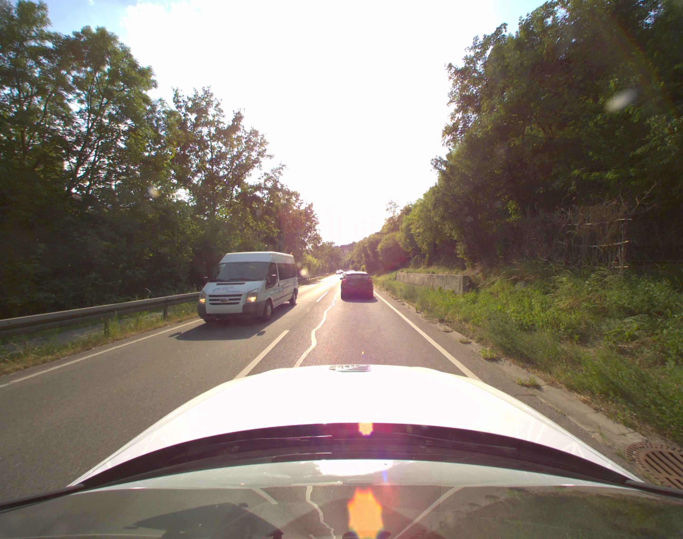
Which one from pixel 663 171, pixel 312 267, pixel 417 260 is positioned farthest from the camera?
pixel 312 267

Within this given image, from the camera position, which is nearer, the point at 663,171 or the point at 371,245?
the point at 663,171

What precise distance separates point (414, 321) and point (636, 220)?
6154 millimetres

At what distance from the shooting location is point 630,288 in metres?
4.58

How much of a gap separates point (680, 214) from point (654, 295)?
3008 mm

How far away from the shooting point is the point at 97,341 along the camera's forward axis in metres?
5.61

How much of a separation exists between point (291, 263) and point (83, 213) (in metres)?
9.73

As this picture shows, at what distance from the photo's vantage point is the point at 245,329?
6806 millimetres

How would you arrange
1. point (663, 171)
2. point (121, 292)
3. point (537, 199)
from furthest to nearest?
point (537, 199)
point (121, 292)
point (663, 171)

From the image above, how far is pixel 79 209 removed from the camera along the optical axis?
10.1 m

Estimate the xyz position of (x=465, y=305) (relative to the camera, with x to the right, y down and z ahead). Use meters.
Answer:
(3.75, 1.16, 8.06)

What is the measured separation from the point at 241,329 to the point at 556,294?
7.80 meters

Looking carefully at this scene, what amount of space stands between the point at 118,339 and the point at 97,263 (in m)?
6.27

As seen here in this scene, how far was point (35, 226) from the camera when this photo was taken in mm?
9353

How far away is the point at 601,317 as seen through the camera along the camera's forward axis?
4641mm

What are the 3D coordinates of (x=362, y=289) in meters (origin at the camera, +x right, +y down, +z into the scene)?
(0.84, 1.11, 13.19)

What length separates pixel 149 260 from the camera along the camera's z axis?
1368 cm

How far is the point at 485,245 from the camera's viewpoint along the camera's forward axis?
40.0ft

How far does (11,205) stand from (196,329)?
910 cm

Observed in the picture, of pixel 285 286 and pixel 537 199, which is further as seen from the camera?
pixel 537 199

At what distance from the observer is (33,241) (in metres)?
8.94

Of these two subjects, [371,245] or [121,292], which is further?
[371,245]

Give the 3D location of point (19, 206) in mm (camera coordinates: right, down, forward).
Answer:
(-11725, -2157, 9163)
